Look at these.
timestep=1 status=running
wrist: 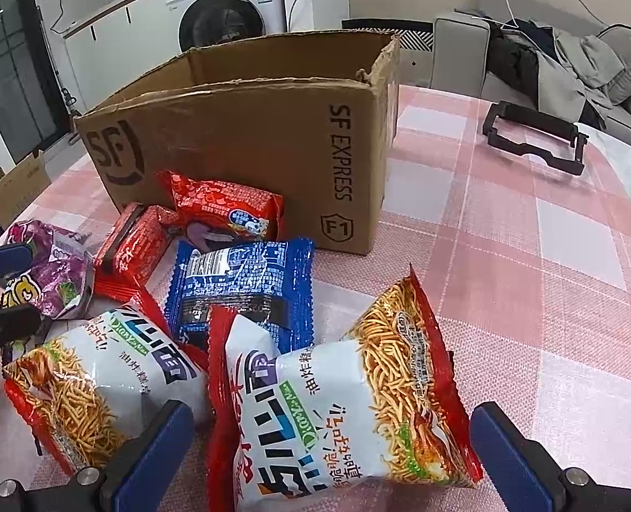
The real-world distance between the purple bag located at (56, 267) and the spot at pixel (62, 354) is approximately 94 millimeters.
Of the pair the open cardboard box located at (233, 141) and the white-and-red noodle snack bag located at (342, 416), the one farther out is the open cardboard box.
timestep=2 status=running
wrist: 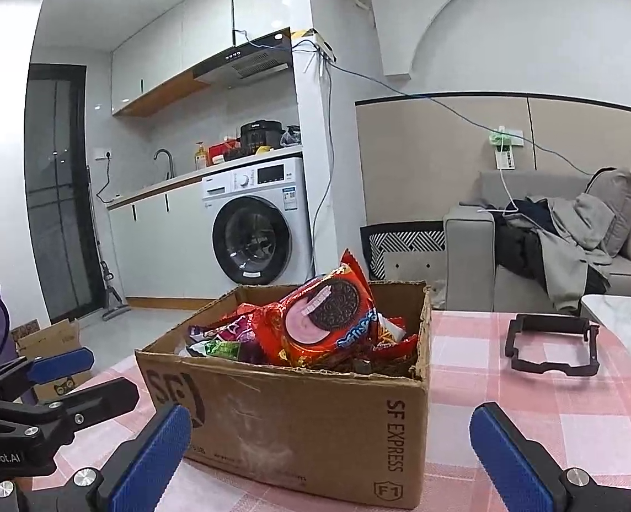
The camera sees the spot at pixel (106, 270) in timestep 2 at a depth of 2464 millimeters.
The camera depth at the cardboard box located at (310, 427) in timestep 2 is 165 millimeters.
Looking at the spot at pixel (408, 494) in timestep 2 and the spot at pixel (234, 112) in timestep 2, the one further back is the spot at pixel (234, 112) in timestep 2.
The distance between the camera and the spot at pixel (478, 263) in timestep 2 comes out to 1154 millimeters.
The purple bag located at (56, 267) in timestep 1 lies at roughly 156 millimeters from the camera.
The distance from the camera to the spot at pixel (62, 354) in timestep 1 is 91 millimeters.
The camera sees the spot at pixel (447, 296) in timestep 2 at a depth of 1248 millimeters.
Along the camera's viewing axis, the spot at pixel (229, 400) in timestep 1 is 106 millimeters out.
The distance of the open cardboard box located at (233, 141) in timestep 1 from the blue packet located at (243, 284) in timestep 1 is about 72 millimeters.
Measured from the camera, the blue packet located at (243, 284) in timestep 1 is 151 millimeters away.
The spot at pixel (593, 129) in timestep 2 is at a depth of 1426 millimeters.
